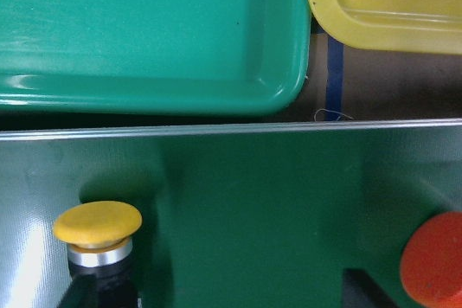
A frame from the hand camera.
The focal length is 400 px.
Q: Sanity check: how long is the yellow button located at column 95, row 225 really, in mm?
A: around 38 mm
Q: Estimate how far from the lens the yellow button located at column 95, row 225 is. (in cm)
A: The camera is 17.3 cm from the yellow button located at column 95, row 225.
